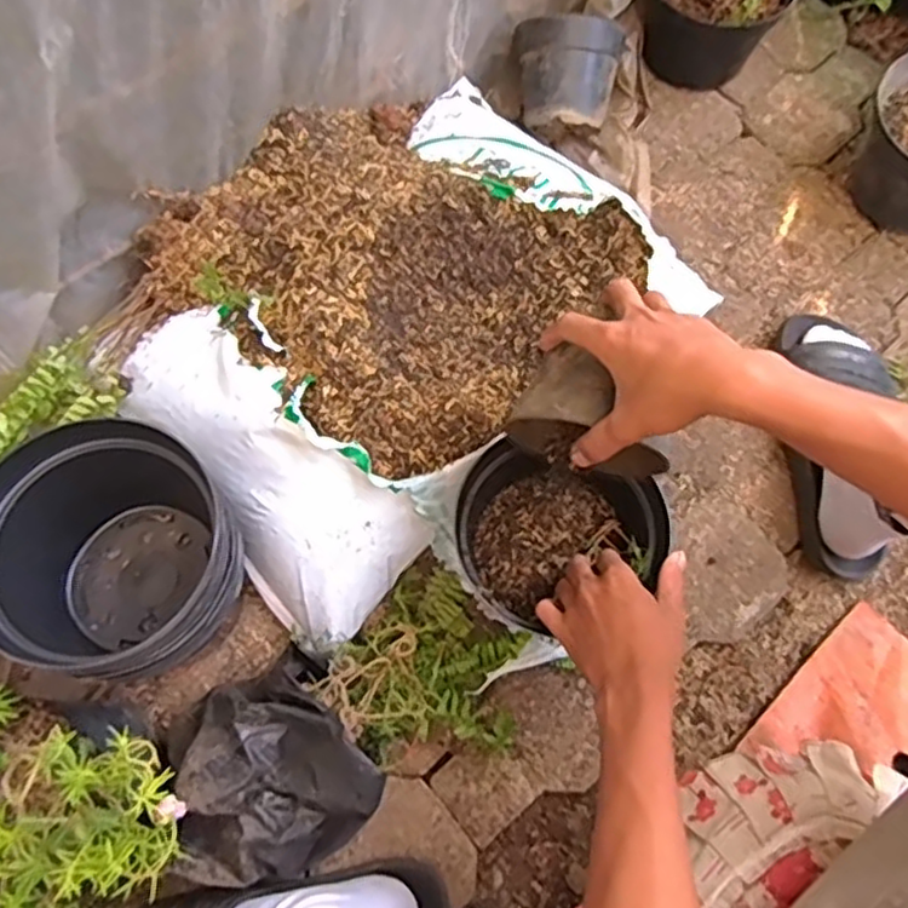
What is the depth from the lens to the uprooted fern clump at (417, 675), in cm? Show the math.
Opposite edges: (501, 625), (377, 764)
Physical size parallel to the image plane ≈ 15.8 cm
Size in the image = √((501 - 377)² + (764 - 625)²) = 186 px
Focal length ≈ 790 px
Distance = focal length · physical size / size in the image = 790 · 15.8 / 186 = 67.1 cm
